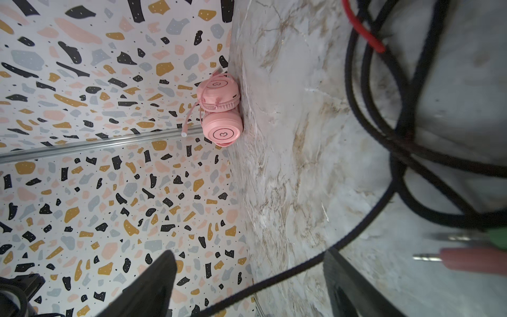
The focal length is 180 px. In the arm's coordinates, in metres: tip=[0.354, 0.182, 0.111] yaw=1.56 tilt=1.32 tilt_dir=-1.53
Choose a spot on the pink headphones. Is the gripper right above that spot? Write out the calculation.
Pink headphones: pixel (217, 89)
Going straight down, the gripper lands at: (387, 220)
Gap right in the picture ≈ -0.352 m
Gap up in the picture ≈ 0.018 m
Picture right, in the arm's axes = (cos(yaw), sin(yaw)) = (cos(1.56), sin(1.56)) = (0.011, 1.000)
Picture up, in the arm's axes = (-sin(yaw), cos(yaw)) = (-1.000, 0.011)
Move = gap right * picture right + gap up * picture up = -0.352 * (0.011, 1.000) + 0.018 * (-1.000, 0.011) = (-0.022, -0.352) m
Target = tip + move = (0.354, 0.182) + (-0.022, -0.352) = (0.332, -0.170) m
Length of the move = sqrt((-0.022)^2 + (-0.352)^2) = 0.353 m
Lined up (within 0.02 m)? 0.353 >= 0.02, so no
